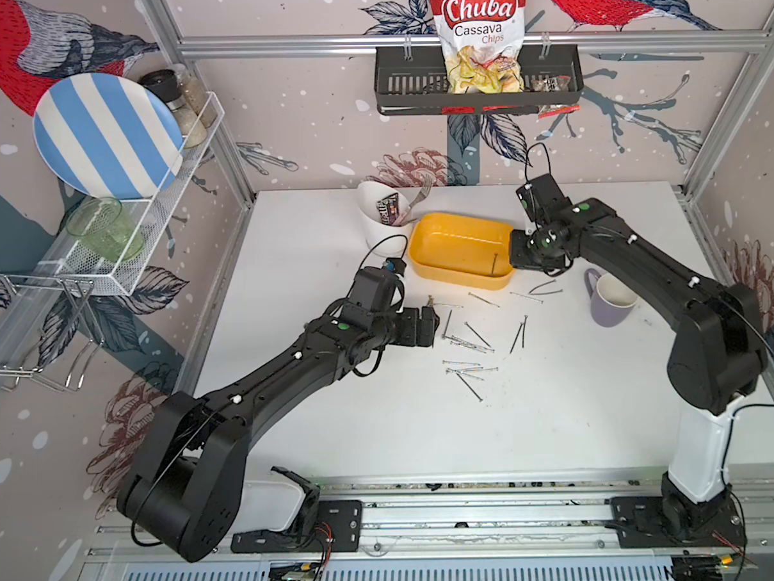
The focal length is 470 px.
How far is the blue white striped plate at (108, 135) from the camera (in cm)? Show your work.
Edges: (88, 193), (127, 77)
Actual span: about 19.9 cm
Span in the image = sqrt((127 - 88)^2 + (193 - 77)^2) = 122 px
Distance from the camera = focal length * actual span / span in the image = 470 * 19.9 / 122 = 76.7 cm
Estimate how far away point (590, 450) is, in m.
0.835
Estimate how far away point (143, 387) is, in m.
0.865
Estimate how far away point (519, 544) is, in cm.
73.8
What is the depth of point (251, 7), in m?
0.914
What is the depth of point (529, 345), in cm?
96.1
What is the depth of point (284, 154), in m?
1.206
